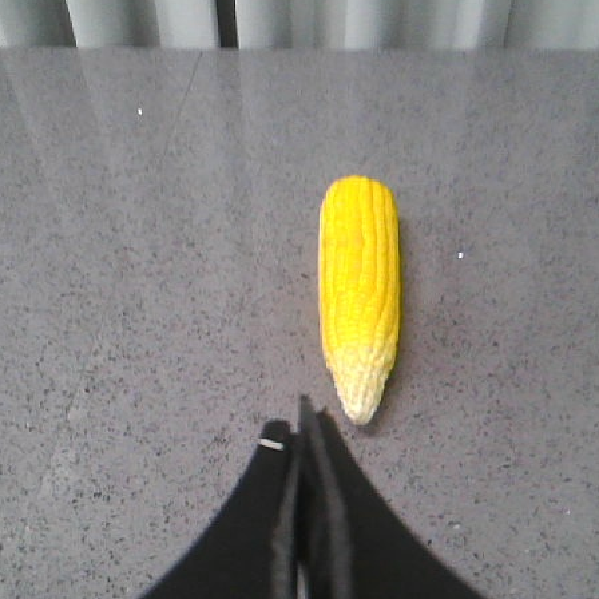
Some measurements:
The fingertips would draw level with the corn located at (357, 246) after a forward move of 268 millimeters.
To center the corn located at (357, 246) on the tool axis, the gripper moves 34 millimeters to the right and 41 millimeters down.
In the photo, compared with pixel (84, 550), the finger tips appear higher.
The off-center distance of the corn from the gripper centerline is 34 millimeters to the right.
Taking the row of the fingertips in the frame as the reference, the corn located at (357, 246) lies above it.
